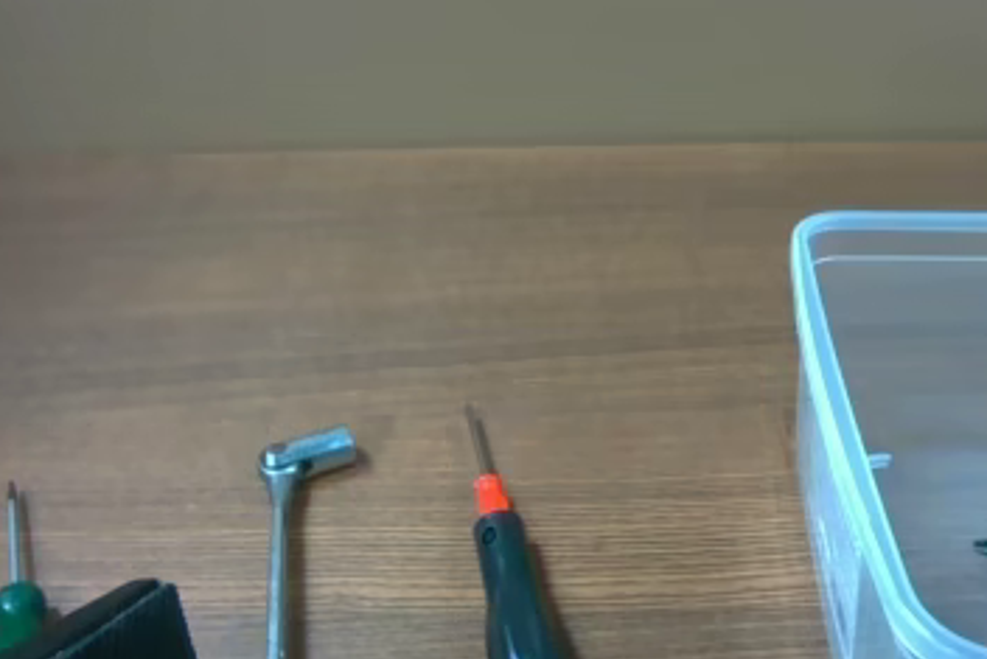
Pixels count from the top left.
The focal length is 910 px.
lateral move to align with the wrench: Left 12.6 centimeters
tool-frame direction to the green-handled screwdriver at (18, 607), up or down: Down
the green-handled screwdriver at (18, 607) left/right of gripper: Left
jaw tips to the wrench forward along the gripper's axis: 21.5 centimeters
